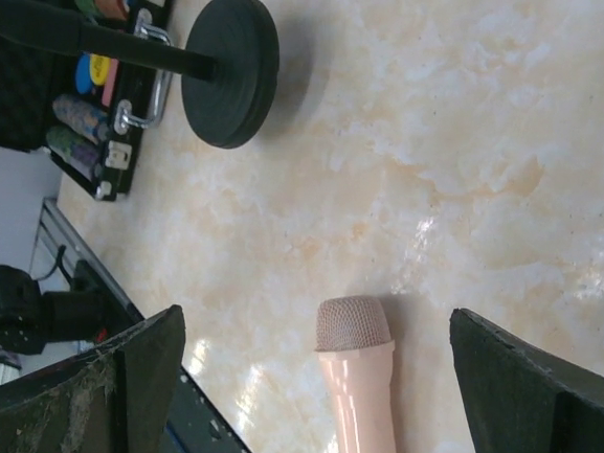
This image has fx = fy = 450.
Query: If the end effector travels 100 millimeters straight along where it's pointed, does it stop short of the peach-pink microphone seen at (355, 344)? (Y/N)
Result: N
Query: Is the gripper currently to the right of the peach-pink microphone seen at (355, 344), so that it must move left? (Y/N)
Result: N
